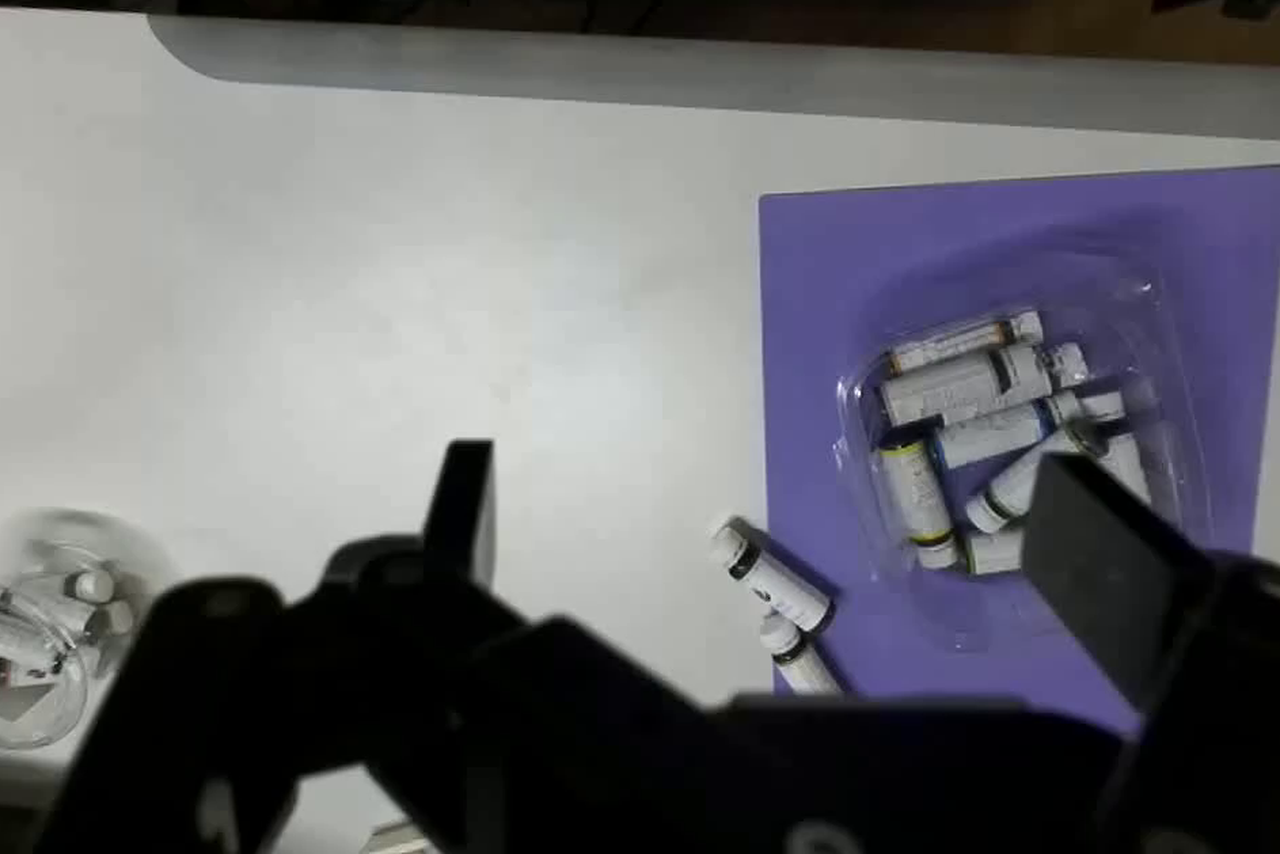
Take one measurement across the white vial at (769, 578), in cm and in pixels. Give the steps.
True size: about 8.1 cm
Endpoints: (715, 528), (821, 625)
Size in pixels = sqrt((821 - 715)^2 + (625 - 528)^2) = 144 px
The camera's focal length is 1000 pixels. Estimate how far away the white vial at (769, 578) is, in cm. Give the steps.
Distance from the camera = focal length * true size / size in pixels = 1000 * 8.1 / 144 = 56.2 cm
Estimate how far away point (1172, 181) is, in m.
0.506
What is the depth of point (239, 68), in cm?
56.9
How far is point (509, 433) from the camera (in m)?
0.602
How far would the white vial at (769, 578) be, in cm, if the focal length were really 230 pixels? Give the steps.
Distance from the camera = focal length * true size / size in pixels = 230 * 8.1 / 144 = 12.9 cm
